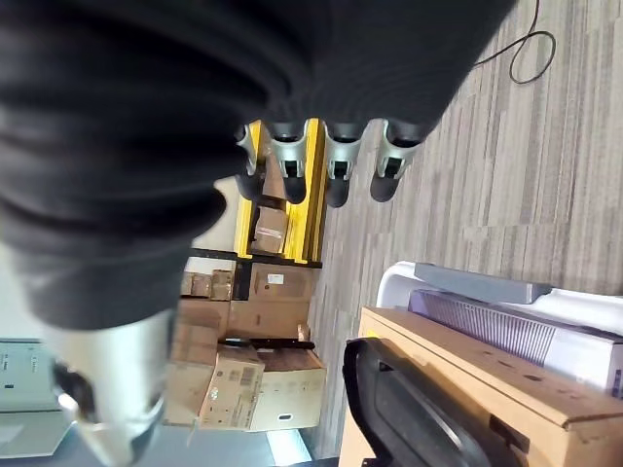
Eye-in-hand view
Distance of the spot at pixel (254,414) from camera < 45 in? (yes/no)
No.
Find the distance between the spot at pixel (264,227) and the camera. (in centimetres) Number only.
196.5
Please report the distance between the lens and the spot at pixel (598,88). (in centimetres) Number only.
67.1
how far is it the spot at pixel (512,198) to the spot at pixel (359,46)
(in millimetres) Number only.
975
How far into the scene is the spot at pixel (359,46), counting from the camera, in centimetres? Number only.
6.8
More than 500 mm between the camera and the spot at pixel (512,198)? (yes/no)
Yes.
